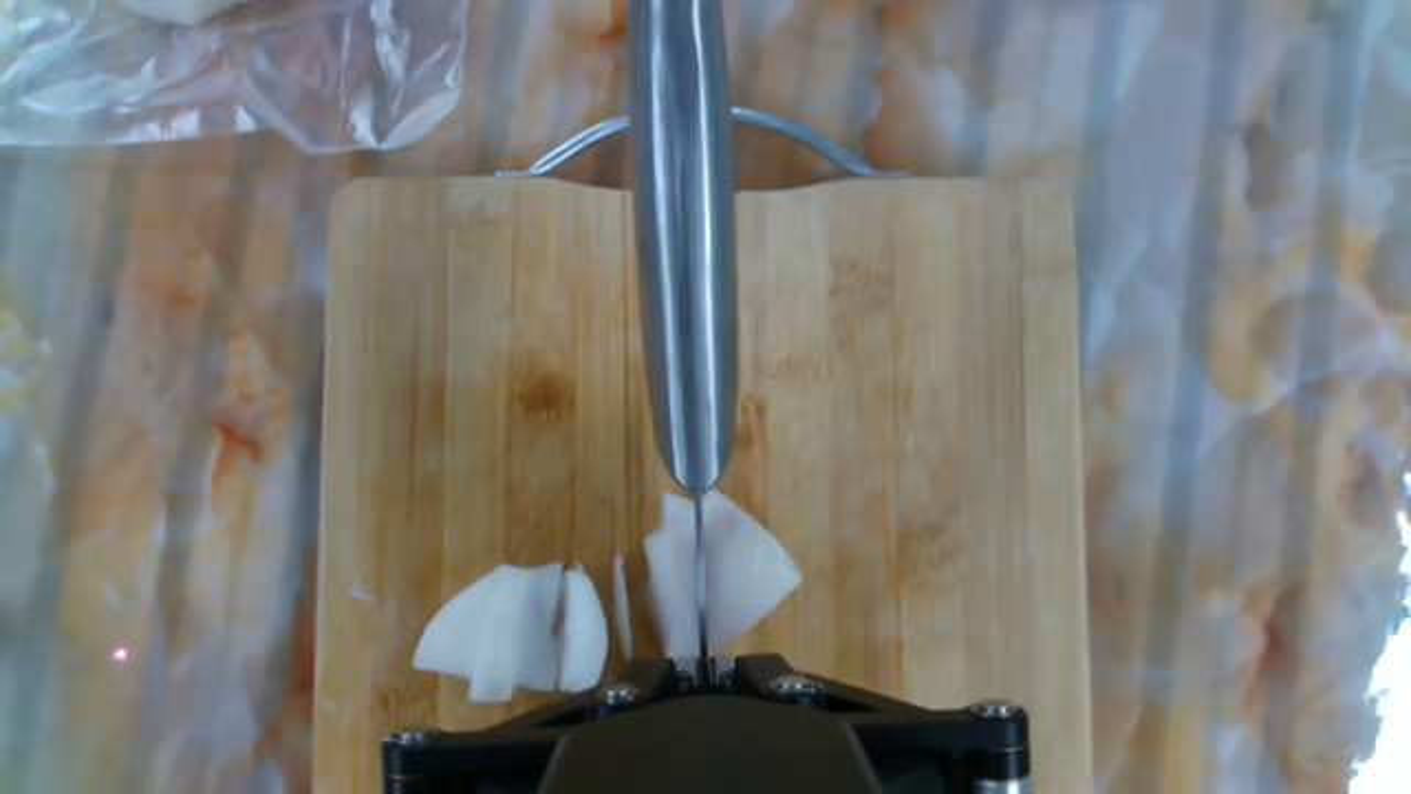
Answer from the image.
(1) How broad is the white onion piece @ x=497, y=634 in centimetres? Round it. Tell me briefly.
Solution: About 4 cm across.
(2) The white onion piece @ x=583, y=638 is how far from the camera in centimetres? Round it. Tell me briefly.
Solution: It's about 29 cm away.
